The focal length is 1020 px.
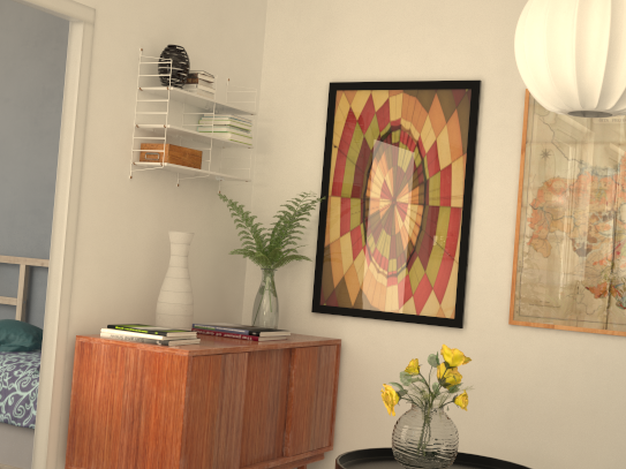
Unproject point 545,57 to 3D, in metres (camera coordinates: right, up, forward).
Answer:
(0.76, 0.58, 3.34)

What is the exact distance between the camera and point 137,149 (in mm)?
4394

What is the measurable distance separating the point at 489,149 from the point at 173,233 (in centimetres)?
147

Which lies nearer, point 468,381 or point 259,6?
point 468,381

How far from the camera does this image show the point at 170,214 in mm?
4622

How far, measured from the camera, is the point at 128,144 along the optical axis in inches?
171

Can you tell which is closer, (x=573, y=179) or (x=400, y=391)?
(x=400, y=391)

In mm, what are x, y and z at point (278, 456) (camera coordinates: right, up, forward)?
(-152, -978, 4502)

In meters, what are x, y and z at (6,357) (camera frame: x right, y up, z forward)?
(-1.49, -0.60, 4.96)

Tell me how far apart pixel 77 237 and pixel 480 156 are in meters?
1.83

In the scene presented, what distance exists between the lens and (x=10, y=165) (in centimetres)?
603

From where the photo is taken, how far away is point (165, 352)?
151 inches

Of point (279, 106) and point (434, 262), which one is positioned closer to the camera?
point (434, 262)

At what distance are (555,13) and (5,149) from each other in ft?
12.4

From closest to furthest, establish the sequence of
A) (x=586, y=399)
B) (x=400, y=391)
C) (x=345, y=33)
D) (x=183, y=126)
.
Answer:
(x=400, y=391), (x=586, y=399), (x=183, y=126), (x=345, y=33)

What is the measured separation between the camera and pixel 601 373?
4343 millimetres

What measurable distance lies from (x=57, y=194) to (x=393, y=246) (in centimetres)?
160

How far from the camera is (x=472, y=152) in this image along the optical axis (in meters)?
4.65

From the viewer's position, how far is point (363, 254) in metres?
4.88

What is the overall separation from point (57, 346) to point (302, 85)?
188 cm

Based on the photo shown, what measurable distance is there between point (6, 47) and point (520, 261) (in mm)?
3406

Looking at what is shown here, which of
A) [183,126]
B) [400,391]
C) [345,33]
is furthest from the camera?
[345,33]

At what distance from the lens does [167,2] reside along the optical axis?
14.8 feet
